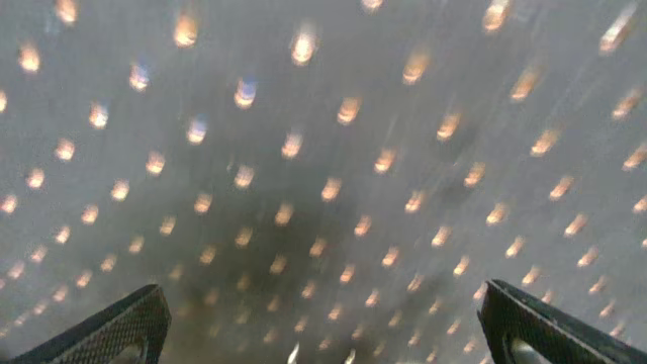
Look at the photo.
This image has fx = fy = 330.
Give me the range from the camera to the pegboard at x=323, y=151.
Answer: 9.0 centimeters
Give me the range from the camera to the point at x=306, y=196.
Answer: 10.1 centimeters
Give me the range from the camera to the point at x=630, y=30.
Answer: 6.9 centimeters
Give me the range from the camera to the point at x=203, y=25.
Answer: 7.1 centimeters
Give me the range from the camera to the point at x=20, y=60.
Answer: 7.7 centimeters
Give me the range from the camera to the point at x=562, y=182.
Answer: 9.3 centimeters
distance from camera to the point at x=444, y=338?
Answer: 14.8 centimeters
